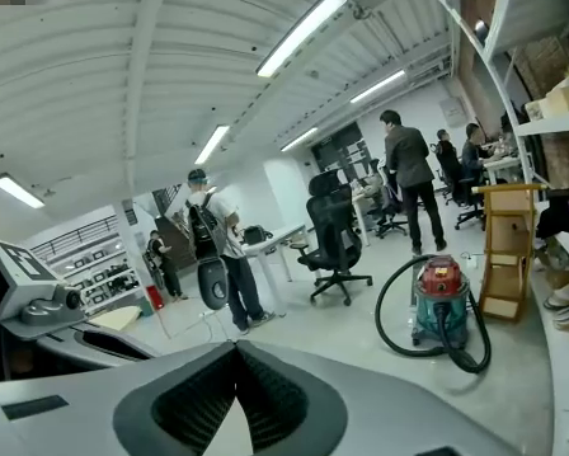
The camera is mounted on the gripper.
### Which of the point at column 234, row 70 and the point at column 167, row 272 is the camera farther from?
point at column 167, row 272

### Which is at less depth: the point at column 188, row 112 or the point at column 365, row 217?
point at column 188, row 112

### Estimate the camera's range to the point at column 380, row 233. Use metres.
3.21

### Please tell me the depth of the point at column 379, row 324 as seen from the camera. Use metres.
1.16

